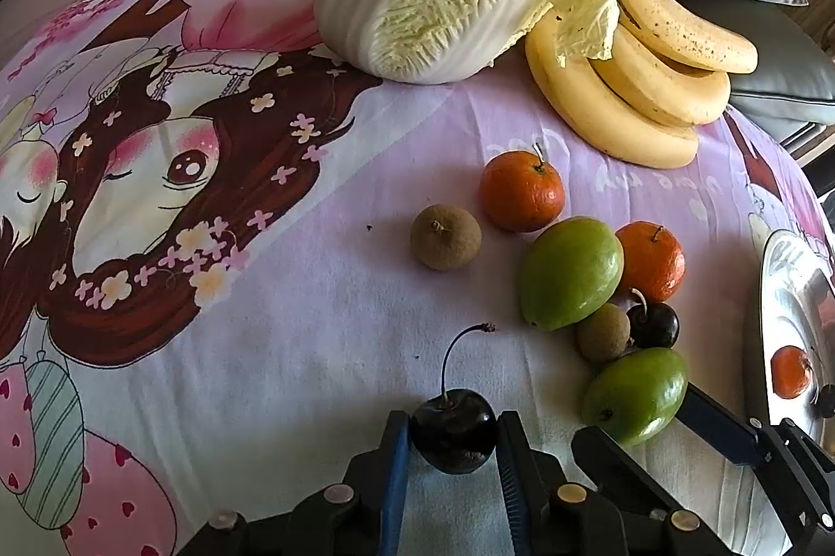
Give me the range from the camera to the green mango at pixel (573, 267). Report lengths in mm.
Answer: 136 mm
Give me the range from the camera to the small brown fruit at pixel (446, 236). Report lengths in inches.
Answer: 5.4 in
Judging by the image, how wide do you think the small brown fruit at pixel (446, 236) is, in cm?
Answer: 2.7 cm
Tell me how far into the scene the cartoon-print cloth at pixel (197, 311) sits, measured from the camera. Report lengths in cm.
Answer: 12.2 cm
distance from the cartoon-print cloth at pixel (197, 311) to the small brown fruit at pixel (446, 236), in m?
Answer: 0.099 m
